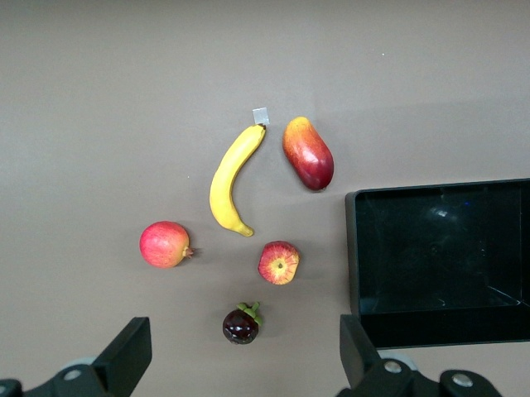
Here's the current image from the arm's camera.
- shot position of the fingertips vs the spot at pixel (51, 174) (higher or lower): lower
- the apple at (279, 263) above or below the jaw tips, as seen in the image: above
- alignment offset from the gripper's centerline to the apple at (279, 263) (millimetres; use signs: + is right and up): +28, -63
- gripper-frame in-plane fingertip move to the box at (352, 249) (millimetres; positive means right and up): +140, -39
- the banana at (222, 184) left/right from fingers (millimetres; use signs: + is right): -63
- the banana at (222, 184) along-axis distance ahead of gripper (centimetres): 36
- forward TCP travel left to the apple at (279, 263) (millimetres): 334
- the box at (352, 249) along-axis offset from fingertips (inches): 13
